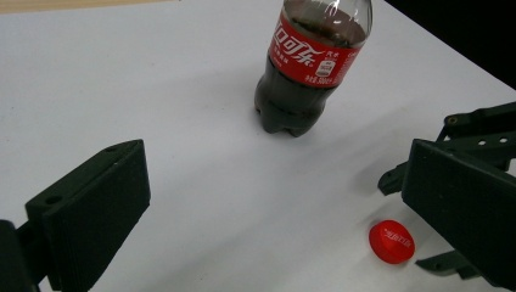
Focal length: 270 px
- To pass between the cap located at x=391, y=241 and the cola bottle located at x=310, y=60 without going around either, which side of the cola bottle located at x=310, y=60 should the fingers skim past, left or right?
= right
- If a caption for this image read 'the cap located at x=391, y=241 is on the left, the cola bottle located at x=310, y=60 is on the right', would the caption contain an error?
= yes
